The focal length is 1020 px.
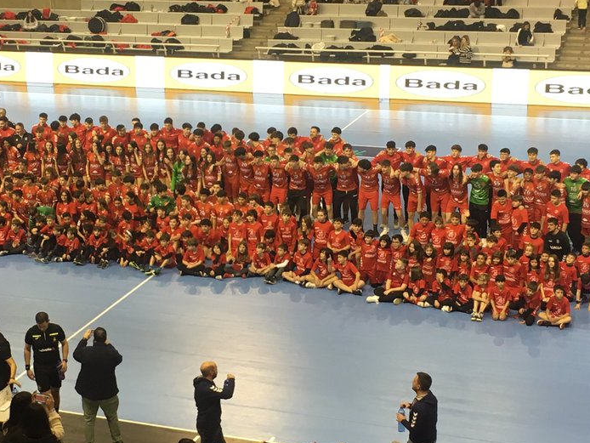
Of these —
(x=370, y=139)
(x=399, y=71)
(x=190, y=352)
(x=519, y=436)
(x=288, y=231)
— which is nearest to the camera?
(x=519, y=436)

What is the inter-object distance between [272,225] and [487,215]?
402cm

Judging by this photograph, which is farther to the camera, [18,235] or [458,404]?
[18,235]

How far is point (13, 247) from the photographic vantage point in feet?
67.0

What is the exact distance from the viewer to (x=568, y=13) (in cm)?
3333

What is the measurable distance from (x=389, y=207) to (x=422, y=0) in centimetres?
1704

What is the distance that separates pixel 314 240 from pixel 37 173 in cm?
639

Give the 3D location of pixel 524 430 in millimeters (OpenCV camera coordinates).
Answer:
(3049, 2784, 13782)

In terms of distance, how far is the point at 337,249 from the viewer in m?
18.6

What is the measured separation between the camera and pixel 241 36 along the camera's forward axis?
35678 mm

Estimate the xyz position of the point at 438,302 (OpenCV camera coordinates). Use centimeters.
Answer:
(244, 138, 1764)

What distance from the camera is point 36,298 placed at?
18.2m

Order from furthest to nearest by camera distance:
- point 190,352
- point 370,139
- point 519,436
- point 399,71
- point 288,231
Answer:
point 399,71 > point 370,139 > point 288,231 > point 190,352 > point 519,436

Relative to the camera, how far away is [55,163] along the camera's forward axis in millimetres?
21481

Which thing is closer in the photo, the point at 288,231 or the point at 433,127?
the point at 288,231

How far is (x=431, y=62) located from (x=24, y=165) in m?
15.0

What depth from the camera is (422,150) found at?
25.5 metres

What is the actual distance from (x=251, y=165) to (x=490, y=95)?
1263 cm

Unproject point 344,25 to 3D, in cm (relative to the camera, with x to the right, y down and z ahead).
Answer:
(166, -664, 3491)

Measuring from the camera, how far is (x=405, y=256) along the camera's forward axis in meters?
17.9

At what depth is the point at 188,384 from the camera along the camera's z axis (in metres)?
15.2

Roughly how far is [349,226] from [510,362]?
226 inches
